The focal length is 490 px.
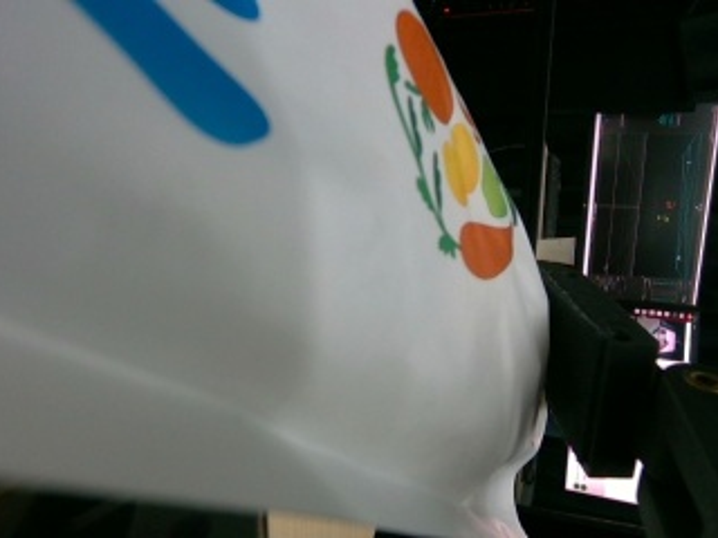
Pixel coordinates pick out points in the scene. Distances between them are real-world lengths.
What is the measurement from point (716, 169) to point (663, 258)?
0.279 metres

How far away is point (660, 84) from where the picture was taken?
1.221 m

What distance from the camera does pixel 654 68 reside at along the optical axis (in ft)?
4.070

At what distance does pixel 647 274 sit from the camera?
139.3cm

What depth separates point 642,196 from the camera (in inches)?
52.32

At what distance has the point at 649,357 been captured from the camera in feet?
0.241

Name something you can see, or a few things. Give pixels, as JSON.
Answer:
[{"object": "pouch", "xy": [194, 270]}]

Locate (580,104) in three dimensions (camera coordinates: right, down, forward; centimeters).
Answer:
(60.8, -45.3, 129.7)

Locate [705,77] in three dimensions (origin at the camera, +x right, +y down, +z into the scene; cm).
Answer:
(100.8, -55.8, 134.4)

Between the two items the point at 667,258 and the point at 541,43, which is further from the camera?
the point at 667,258

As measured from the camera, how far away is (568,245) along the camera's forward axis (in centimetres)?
142.9

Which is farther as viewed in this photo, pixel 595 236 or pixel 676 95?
pixel 595 236

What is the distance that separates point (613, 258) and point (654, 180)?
0.257 meters

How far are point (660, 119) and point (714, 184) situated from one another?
0.736 ft

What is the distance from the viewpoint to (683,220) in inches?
50.96

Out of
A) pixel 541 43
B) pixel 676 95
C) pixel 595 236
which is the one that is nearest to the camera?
pixel 541 43

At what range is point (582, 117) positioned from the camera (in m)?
1.322

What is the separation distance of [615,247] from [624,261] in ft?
0.160
